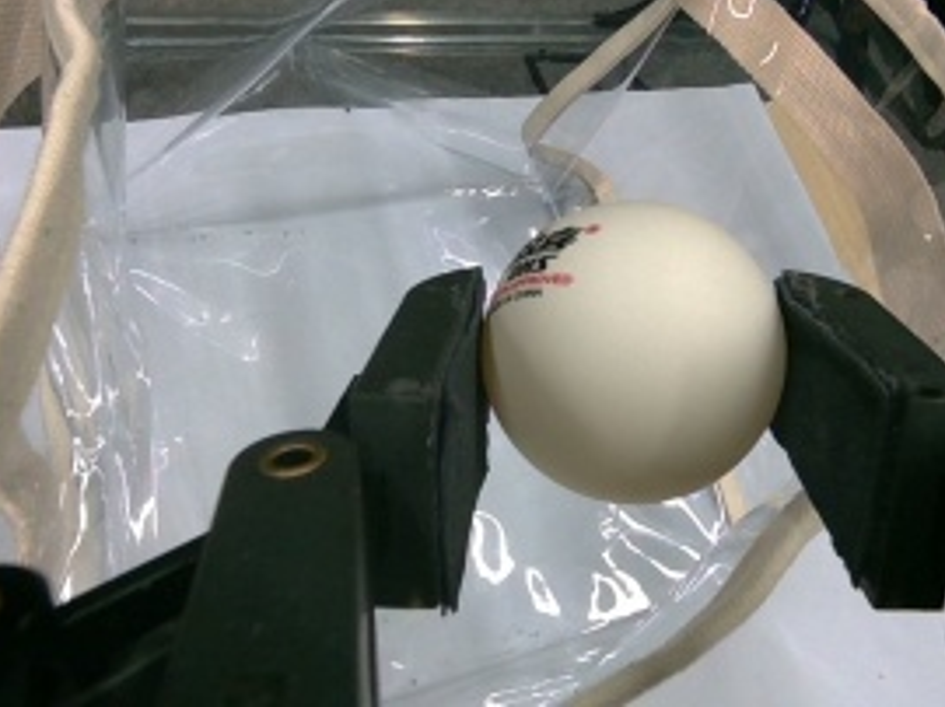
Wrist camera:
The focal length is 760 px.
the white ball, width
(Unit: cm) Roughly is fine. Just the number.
4

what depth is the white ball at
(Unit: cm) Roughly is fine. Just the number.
9

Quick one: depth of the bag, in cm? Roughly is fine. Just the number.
36

